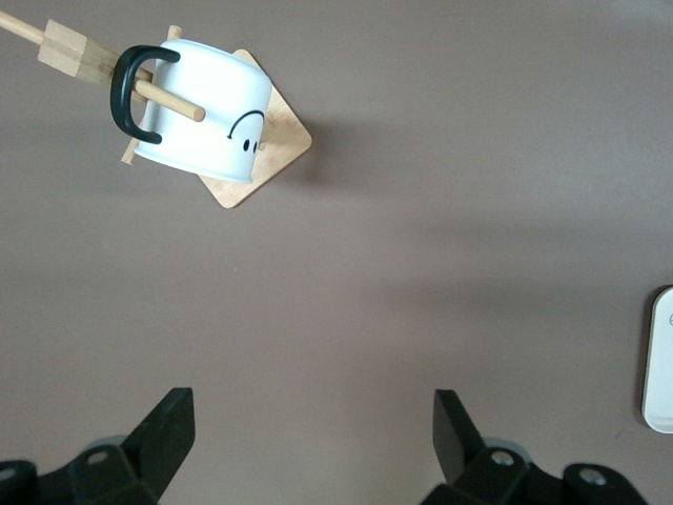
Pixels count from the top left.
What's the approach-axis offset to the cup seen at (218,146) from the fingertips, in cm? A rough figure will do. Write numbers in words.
Fourteen centimetres.
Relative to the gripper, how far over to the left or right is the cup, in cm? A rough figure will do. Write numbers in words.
Eight centimetres to the left.
